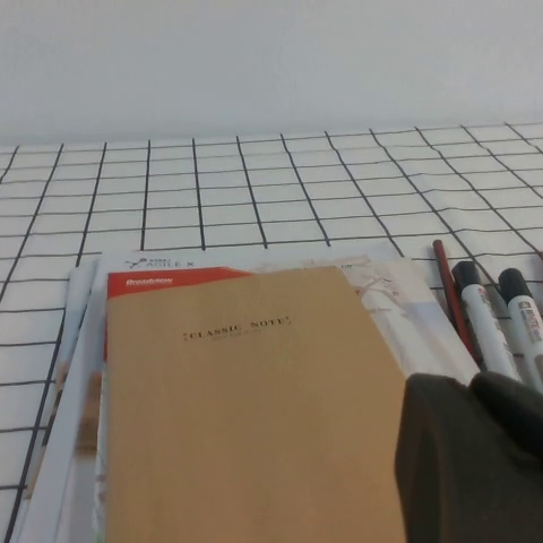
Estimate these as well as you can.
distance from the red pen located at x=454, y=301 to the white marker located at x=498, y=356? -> 66 millimetres
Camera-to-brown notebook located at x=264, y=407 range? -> I'd estimate 310 millimetres.
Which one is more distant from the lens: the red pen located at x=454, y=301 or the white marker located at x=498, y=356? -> The more distant is the red pen.
